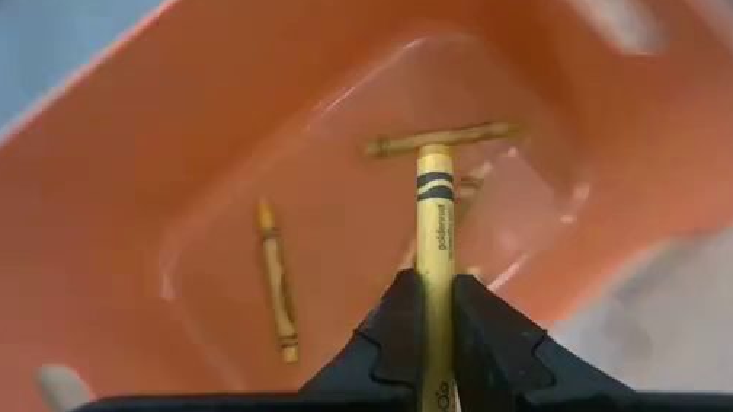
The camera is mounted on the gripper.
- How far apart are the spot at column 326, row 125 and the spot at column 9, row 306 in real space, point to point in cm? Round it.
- about 17 centimeters
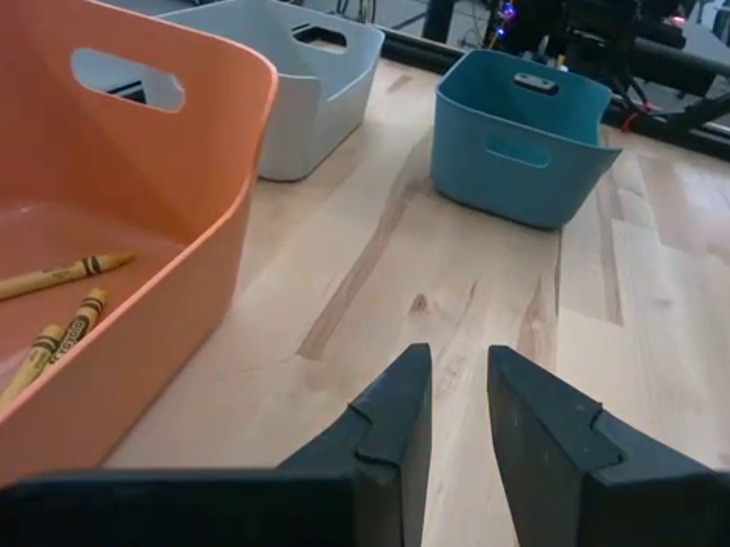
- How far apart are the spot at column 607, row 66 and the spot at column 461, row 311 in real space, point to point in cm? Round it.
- about 51 centimeters
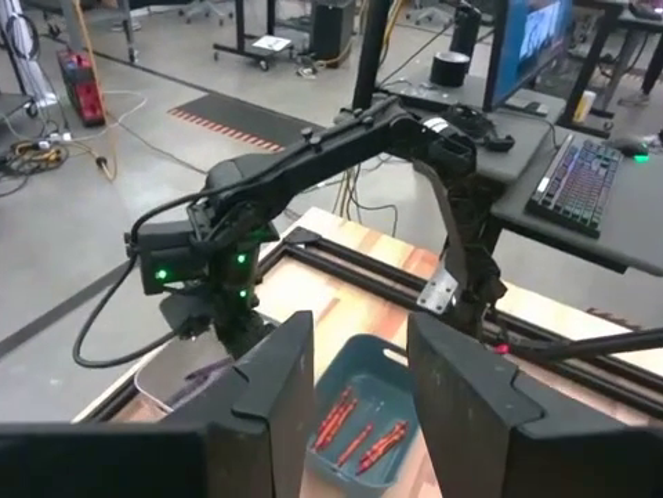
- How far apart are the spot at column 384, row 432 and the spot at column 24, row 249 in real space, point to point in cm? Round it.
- about 216 centimeters
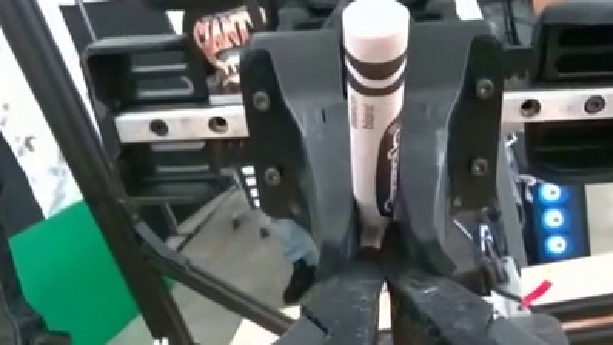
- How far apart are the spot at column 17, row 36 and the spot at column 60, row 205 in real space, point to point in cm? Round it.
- about 249 centimeters
